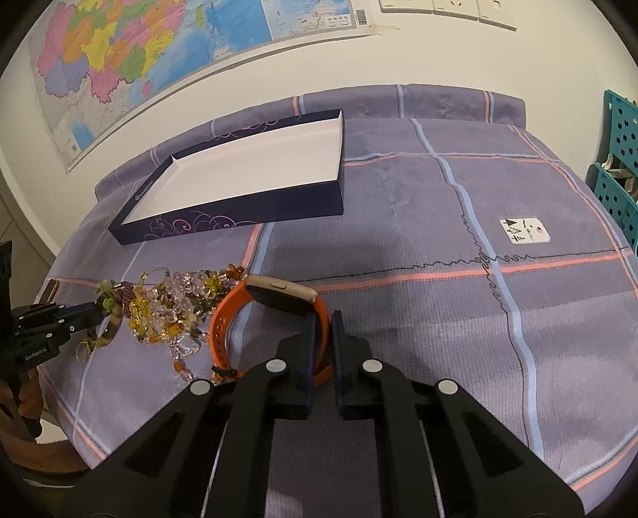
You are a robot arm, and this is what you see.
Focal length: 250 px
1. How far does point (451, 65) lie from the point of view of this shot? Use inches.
It's 10.7 in away.
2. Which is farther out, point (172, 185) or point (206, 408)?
Point (172, 185) is the farther one.
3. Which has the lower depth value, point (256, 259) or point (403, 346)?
It's point (403, 346).
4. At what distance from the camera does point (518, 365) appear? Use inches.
Close to 3.4 in.
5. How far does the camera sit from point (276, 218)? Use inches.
Approximately 7.8 in.
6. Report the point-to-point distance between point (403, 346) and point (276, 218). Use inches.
The distance is about 5.4 in.
